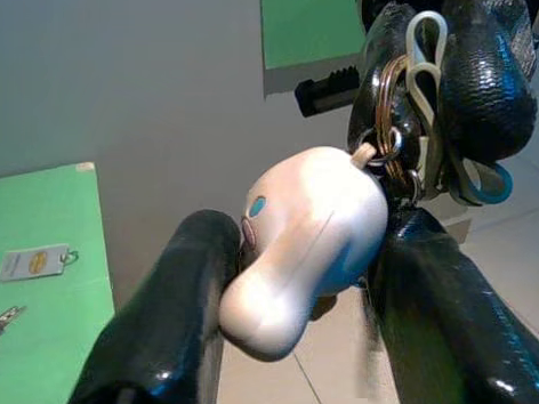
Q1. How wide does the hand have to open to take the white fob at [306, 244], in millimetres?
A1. 25 mm

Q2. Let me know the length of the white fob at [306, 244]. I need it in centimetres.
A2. 3.7 cm

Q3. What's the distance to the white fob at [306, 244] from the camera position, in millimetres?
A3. 78 mm

